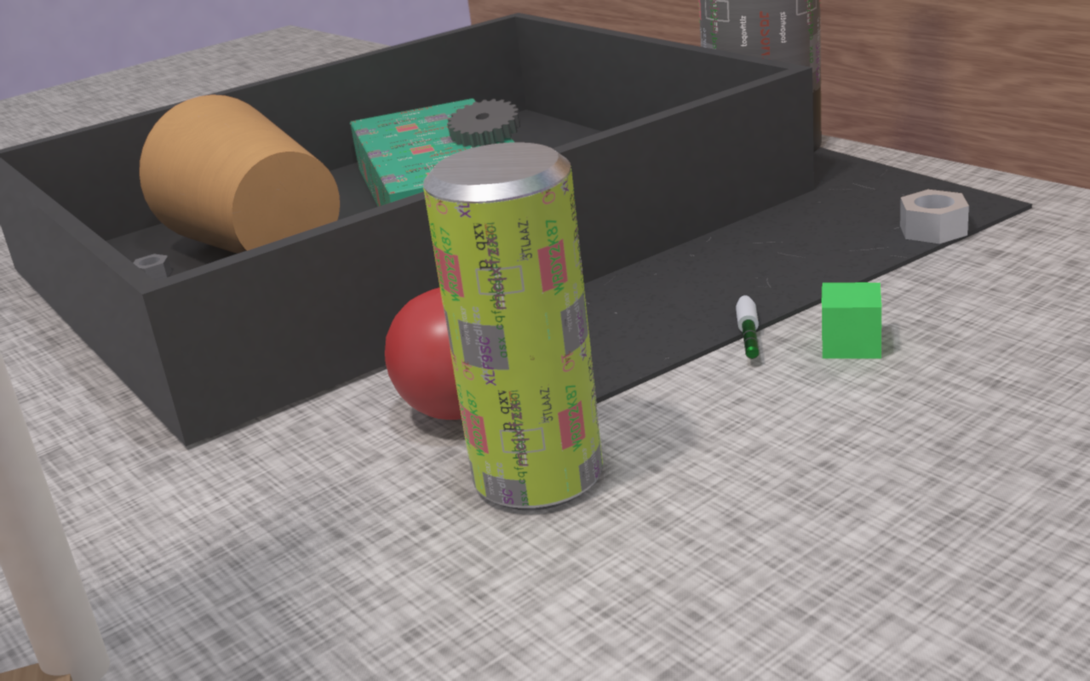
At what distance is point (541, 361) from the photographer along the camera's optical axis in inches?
17.38

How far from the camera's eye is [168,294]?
0.517m

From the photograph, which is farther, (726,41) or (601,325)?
(726,41)

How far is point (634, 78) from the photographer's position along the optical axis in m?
0.825

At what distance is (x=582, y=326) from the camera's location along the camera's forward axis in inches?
17.77

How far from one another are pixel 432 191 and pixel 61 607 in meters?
0.184

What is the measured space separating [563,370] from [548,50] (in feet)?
1.646

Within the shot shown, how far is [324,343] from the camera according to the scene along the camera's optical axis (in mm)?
569

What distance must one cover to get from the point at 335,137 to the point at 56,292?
0.824ft

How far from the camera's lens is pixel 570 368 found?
450 millimetres

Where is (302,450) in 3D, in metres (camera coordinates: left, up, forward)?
(0.106, -0.048, 0.534)

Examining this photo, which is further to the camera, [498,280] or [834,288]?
[834,288]

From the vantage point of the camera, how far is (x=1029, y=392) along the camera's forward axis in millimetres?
510

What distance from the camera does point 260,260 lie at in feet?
1.761

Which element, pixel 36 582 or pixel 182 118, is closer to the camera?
pixel 36 582

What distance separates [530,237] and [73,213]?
1.506ft

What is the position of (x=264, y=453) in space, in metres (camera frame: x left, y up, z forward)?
(0.123, -0.050, 0.536)
